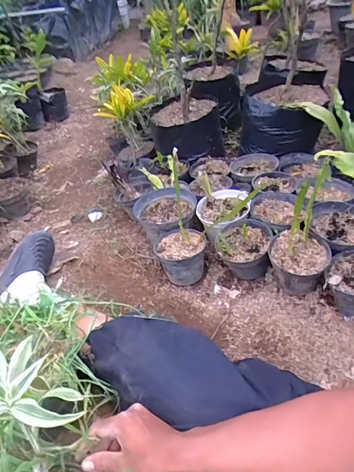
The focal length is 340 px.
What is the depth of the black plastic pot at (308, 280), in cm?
75.3
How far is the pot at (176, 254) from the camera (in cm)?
85.7
